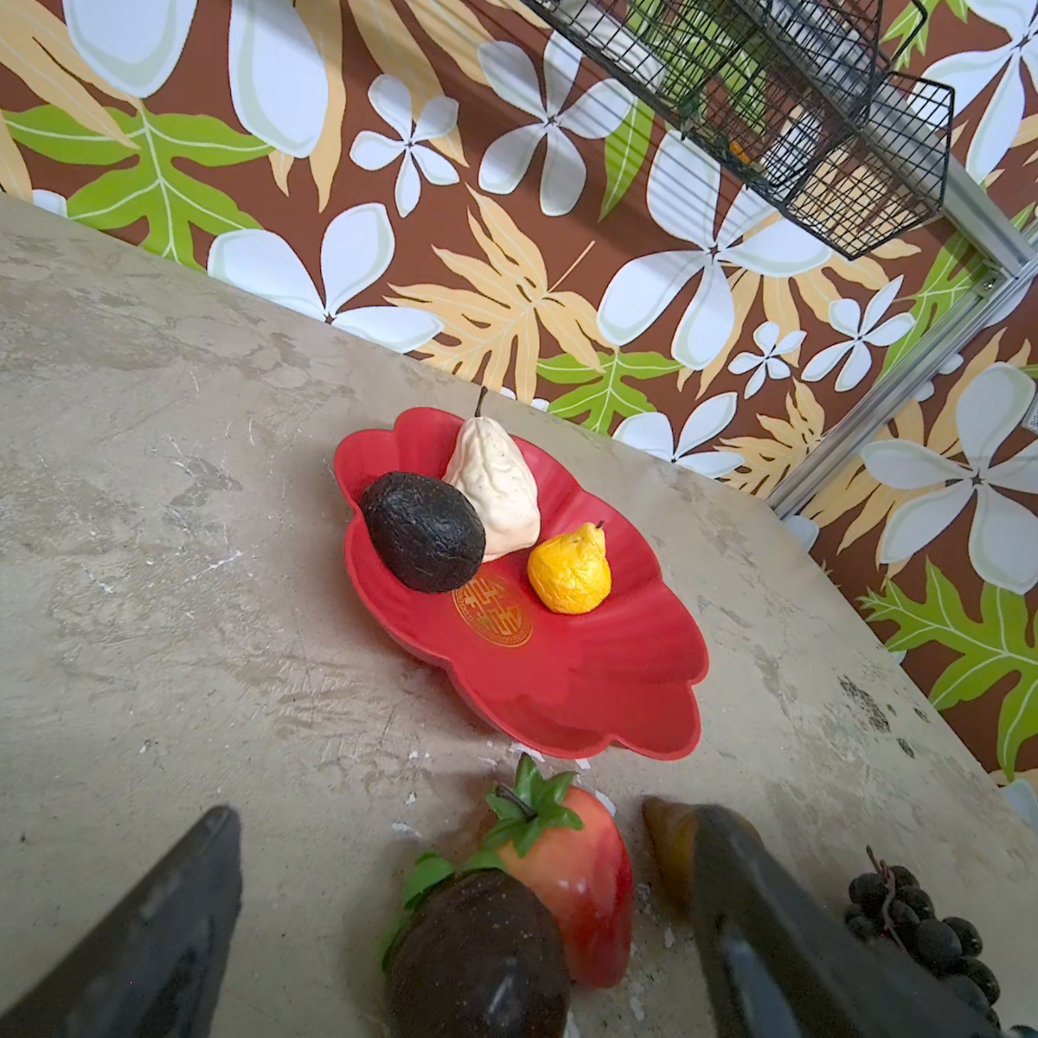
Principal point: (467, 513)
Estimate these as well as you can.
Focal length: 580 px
Using the camera axes x right, y down, z forward, what are the x, y, z coordinates of the dark avocado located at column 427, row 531 in millimeters?
Answer:
(-21, 9, 319)
